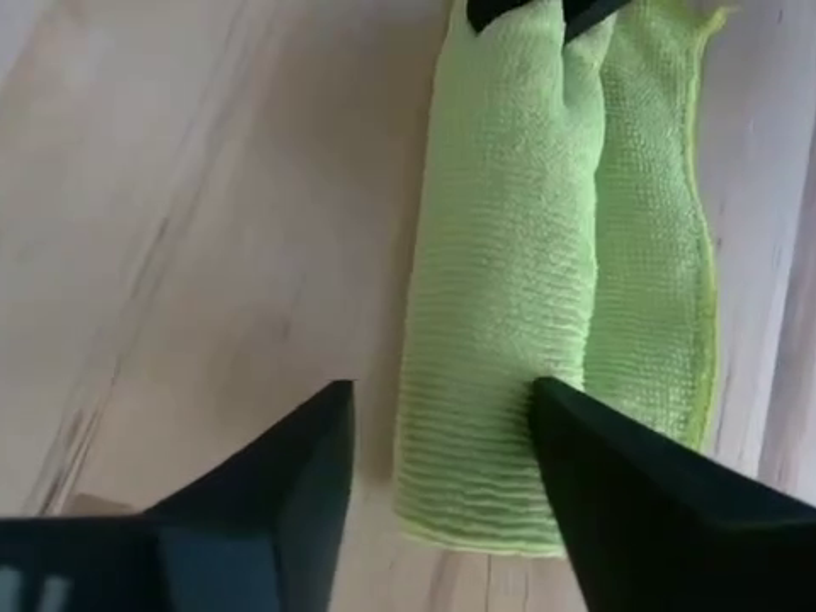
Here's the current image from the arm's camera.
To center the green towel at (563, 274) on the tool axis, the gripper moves 2.7 cm right and 2.1 cm up.
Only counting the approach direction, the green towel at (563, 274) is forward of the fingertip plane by 1.8 cm.
